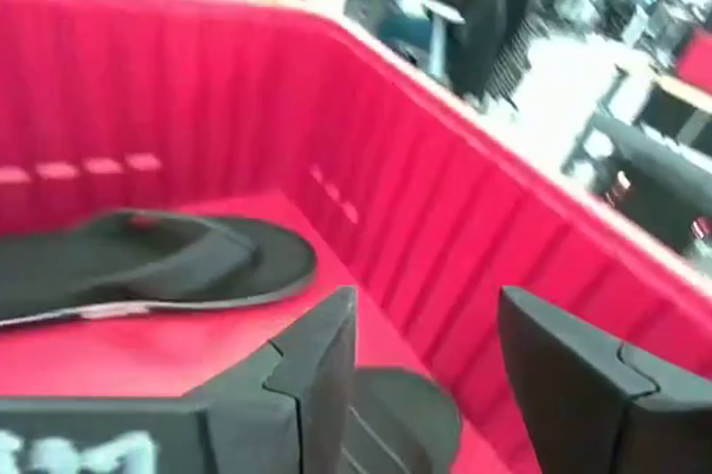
the black wide-strap slide at [145, 260] offset from the gripper tips along pointing direction (cm) = 23
fingertip-to-black wide-strap slide at [145, 260] lateral offset (cm; count left as positive) = +20
